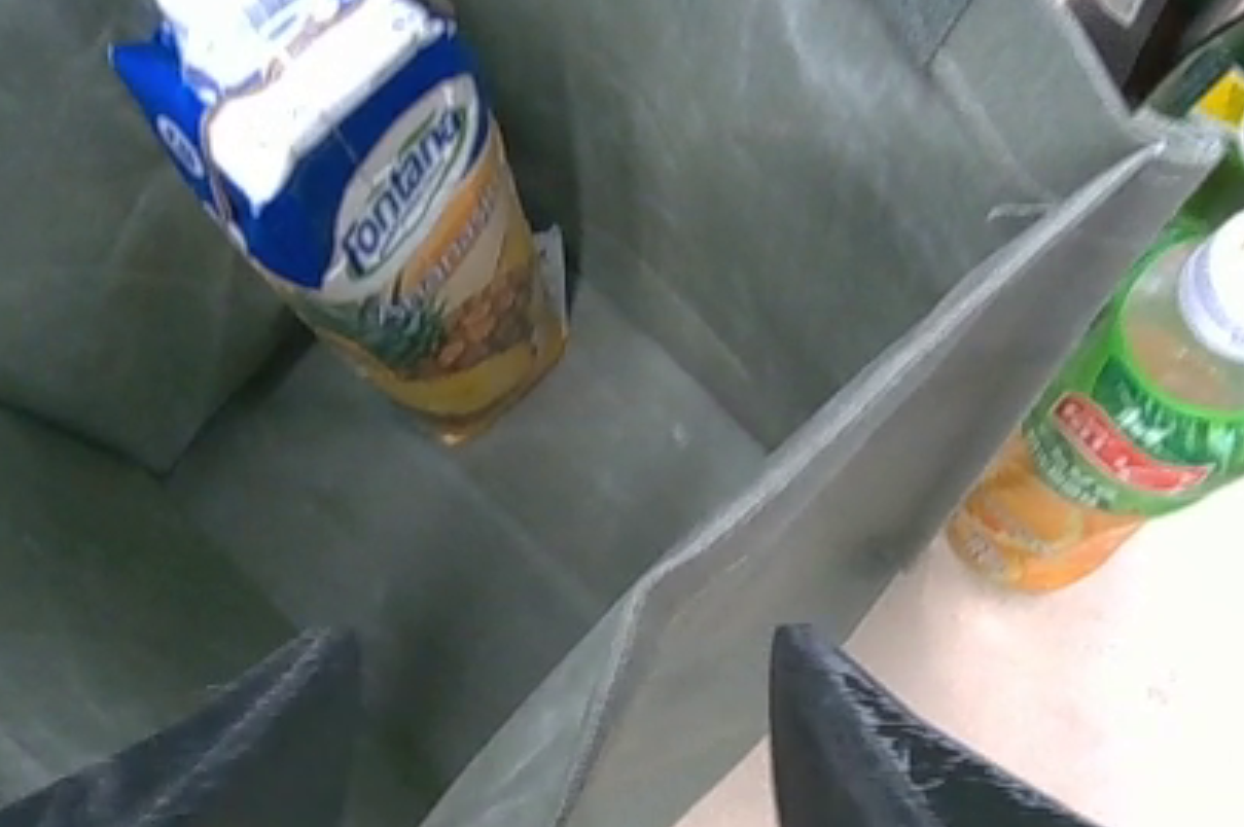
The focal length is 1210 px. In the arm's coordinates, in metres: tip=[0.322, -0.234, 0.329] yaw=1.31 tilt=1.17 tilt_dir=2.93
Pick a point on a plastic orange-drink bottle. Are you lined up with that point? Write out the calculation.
Plastic orange-drink bottle: at (1174, 402)
Going straight down, the gripper lands at: (585, 678)
Error right in the picture ≈ 0.123 m
Error up in the picture ≈ 0.076 m
Picture right, in the arm's axes = (cos(yaw), sin(yaw)) = (cos(1.31), sin(1.31)) = (0.258, 0.966)
Picture up, in the arm's axes = (-sin(yaw), cos(yaw)) = (-0.966, 0.258)
Move = error right * picture right + error up * picture up = 0.123 * (0.258, 0.966) + 0.076 * (-0.966, 0.258) = (-0.042, 0.138) m
New position = tip + move = (0.322, -0.234) + (-0.042, 0.138) = (0.280, -0.096) m
Distance to move = sqrt((-0.042)^2 + 0.138^2) = 0.144 m
Lined up (within 0.02 m)? 0.144 >= 0.02, so no
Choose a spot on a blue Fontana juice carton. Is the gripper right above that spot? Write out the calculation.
Blue Fontana juice carton: at (310, 87)
Going straight down, the gripper lands at: (585, 678)
Error right in the picture ≈ -0.070 m
Error up in the picture ≈ 0.139 m
Picture right, in the arm's axes = (cos(yaw), sin(yaw)) = (cos(1.31), sin(1.31)) = (0.258, 0.966)
Picture up, in the arm's axes = (-sin(yaw), cos(yaw)) = (-0.966, 0.258)
Move = error right * picture right + error up * picture up = -0.070 * (0.258, 0.966) + 0.139 * (-0.966, 0.258) = (-0.152, -0.032) m
New position = tip + move = (0.322, -0.234) + (-0.152, -0.032) = (0.170, -0.266) m
Distance to move = sqrt((-0.152)^2 + (-0.032)^2) = 0.155 m
Lined up (within 0.02 m)? 0.155 >= 0.02, so no
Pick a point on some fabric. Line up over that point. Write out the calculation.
Fabric: at (29, 473)
Going straight down, the gripper lands at: (585, 678)
Error right in the picture ≈ -0.188 m
Error up in the picture ≈ 0.084 m
Picture right, in the arm's axes = (cos(yaw), sin(yaw)) = (cos(1.31), sin(1.31)) = (0.258, 0.966)
Picture up, in the arm's axes = (-sin(yaw), cos(yaw)) = (-0.966, 0.258)
Move = error right * picture right + error up * picture up = -0.188 * (0.258, 0.966) + 0.084 * (-0.966, 0.258) = (-0.130, -0.160) m
New position = tip + move = (0.322, -0.234) + (-0.130, -0.160) = (0.192, -0.394) m
Distance to move = sqrt((-0.130)^2 + (-0.160)^2) = 0.206 m
Already lined up (within 0.02 m)? 0.206 >= 0.02, so no
